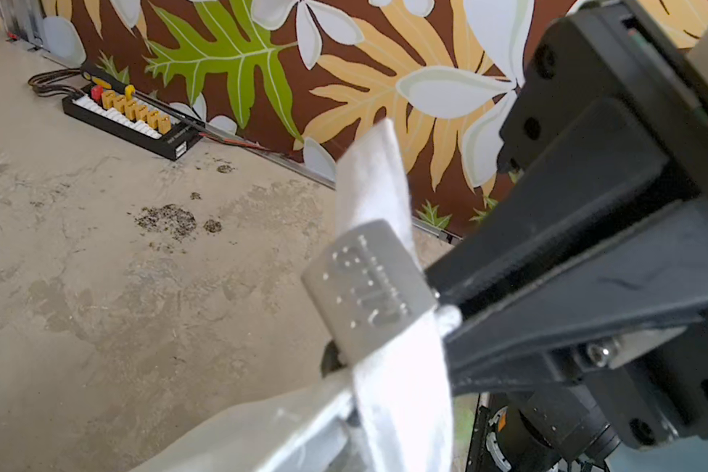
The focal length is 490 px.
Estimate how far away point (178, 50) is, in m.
0.66
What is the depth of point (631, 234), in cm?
9.5
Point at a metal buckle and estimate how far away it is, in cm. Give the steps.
Position in the image: (371, 295)
Edges: (331, 243), (396, 336)
Size in the image = √((396 - 331)² + (336 - 243)²) = 113 px
Physical size ≈ 2.1 cm
Depth = focal length · physical size / size in the image = 490 · 2.1 / 113 = 9.1 cm
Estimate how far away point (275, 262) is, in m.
0.53
